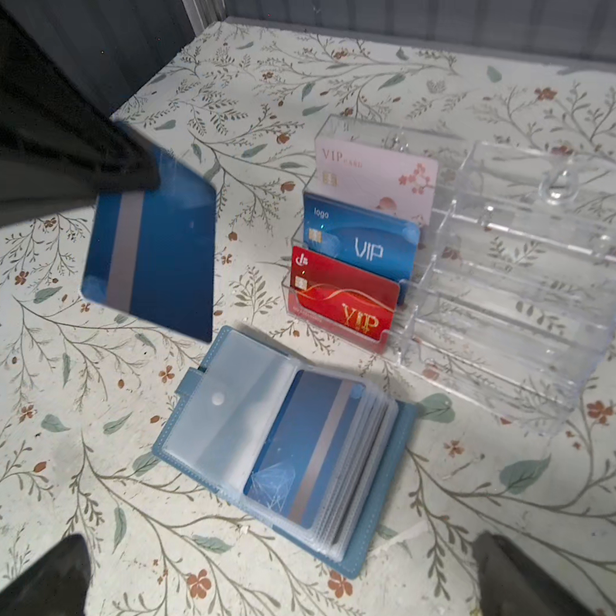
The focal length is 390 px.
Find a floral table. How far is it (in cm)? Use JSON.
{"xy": [533, 537], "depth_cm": 21.6}
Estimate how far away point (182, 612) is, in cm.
24.2
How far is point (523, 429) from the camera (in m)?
0.243
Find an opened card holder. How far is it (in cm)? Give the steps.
Position in the image: (224, 427)
Edges: (189, 371), (385, 496)
Apparent size = √((385 − 189)² + (496 − 371)²) = 232 px
Real size ≈ 15.4 cm
Distance = focal length × real size ÷ apparent size = 390 × 15.4 ÷ 232 = 25.9 cm
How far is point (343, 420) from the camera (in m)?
0.242
